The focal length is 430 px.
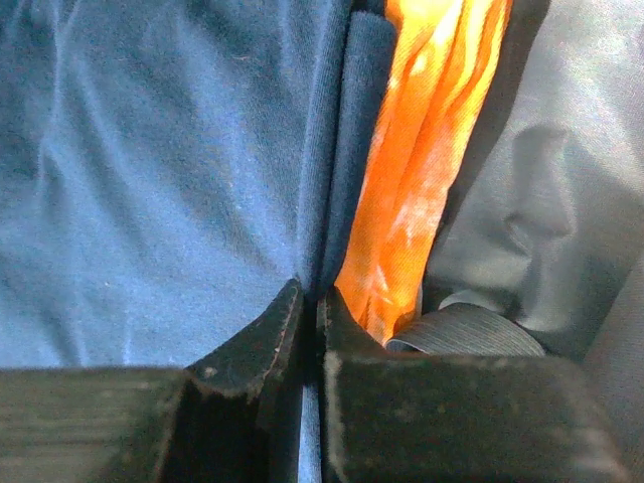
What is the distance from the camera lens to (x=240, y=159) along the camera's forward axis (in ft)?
0.516

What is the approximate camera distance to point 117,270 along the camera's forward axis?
0.201 metres

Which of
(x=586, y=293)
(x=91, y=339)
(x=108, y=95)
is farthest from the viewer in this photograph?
(x=91, y=339)

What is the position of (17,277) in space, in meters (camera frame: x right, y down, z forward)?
(-0.156, 0.018, 0.223)

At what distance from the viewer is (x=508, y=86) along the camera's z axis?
0.137m

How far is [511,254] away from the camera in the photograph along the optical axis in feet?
0.464

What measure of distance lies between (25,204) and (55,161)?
0.101 feet

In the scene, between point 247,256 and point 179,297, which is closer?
point 247,256

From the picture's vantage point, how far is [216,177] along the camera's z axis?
16.6cm

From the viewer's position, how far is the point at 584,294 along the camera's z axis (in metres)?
0.127

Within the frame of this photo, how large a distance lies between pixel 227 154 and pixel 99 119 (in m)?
0.069

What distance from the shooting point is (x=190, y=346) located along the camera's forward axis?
18.9 centimetres

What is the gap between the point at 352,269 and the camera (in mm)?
148

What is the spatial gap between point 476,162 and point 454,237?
2.7cm

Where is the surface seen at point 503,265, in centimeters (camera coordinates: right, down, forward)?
(6.1, 0.8, 14.3)

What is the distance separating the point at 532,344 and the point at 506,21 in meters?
0.098

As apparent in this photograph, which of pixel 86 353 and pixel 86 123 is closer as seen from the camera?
pixel 86 123

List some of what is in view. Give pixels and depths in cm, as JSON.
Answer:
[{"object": "blue cloth", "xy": [130, 181], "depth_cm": 18.6}, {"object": "orange cloth", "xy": [412, 191], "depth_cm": 14.0}]
